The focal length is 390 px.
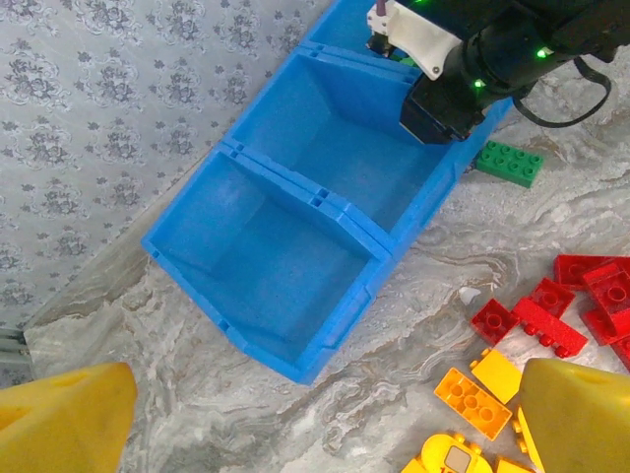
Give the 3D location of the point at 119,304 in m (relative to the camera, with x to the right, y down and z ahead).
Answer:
(-0.295, 0.098, 0.565)

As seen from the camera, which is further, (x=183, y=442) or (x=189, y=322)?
(x=189, y=322)

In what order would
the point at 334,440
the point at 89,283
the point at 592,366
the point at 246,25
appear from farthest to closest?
the point at 89,283 > the point at 246,25 > the point at 334,440 > the point at 592,366

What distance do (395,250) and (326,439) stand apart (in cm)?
21.9

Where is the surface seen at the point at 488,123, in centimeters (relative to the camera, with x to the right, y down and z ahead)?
(17.4, -11.7, 39.5)

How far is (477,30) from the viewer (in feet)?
0.800

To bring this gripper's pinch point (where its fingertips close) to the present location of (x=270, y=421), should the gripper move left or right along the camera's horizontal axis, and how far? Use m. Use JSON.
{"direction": "left", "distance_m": 0.058}

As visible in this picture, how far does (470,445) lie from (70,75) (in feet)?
1.901

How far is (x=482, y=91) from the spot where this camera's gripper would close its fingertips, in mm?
283

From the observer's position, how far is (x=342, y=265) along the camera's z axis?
1.505ft

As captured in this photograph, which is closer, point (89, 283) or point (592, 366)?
point (592, 366)

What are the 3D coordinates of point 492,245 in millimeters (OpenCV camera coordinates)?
(192, 10, 427)

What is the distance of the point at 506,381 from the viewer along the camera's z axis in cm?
35.1

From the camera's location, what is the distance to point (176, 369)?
19.61 inches

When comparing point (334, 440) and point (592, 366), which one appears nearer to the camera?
point (592, 366)

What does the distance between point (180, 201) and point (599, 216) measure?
0.458 metres

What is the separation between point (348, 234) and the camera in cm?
35.5

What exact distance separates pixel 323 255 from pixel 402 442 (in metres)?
0.219

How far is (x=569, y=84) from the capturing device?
0.461 metres

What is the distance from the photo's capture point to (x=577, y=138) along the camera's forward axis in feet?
1.434

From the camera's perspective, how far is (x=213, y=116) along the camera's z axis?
1.961 feet

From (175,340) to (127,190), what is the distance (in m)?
0.244

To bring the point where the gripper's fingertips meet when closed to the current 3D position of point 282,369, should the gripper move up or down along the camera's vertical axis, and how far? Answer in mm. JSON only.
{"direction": "down", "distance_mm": 81}

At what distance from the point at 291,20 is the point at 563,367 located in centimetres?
60.9

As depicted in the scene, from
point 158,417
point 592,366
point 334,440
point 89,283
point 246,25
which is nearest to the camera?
point 592,366

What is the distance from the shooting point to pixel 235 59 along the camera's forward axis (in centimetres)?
55.8

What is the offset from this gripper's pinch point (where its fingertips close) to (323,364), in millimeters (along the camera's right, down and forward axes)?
(2, 83, 267)
